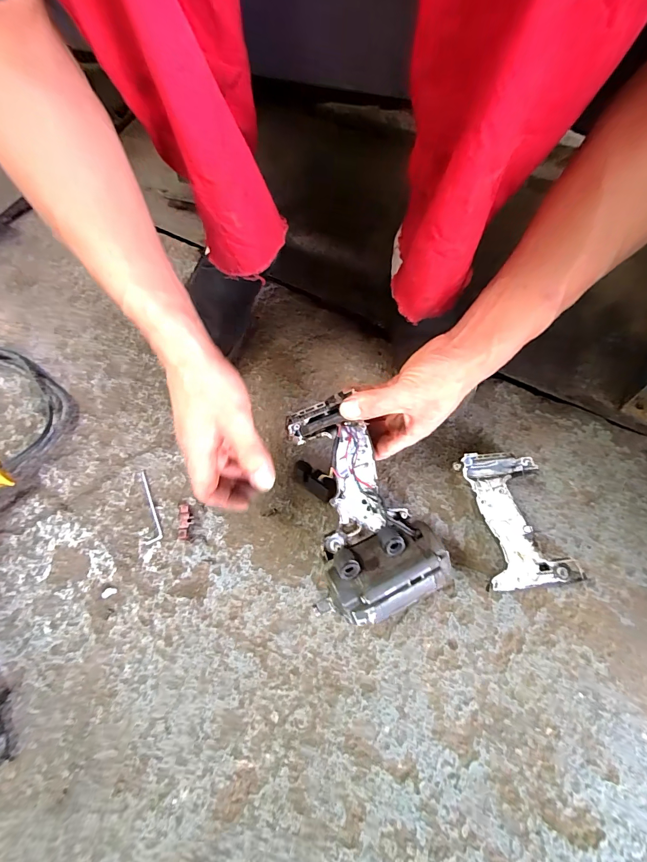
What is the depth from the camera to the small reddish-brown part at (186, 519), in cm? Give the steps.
Opposite edges: (186, 502), (185, 540)
Actual size across the line of sight ≈ 4.3 cm
Size in the image = √((186 − 185)² + (540 − 502)²) = 38 px
Focal length ≈ 380 px
Distance from the camera = focal length × actual size ÷ size in the image = 380 × 4.3 ÷ 38 = 43.0 cm
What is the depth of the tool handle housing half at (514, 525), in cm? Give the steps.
Opposite edges: (499, 452), (539, 586)
Actual size across the line of sight ≈ 15.6 cm
Size in the image = √((539 − 499)² + (586 − 452)²) = 140 px
Distance from the camera = focal length × actual size ÷ size in the image = 380 × 15.6 ÷ 140 = 42.3 cm
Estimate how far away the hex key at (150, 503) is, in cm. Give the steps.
Opposite edges: (144, 470), (147, 545)
Actual size across the line of sight ≈ 8.8 cm
Size in the image = √((147 − 144)² + (545 − 470)²) = 75 px
Distance from the camera = focal length × actual size ÷ size in the image = 380 × 8.8 ÷ 75 = 44.6 cm
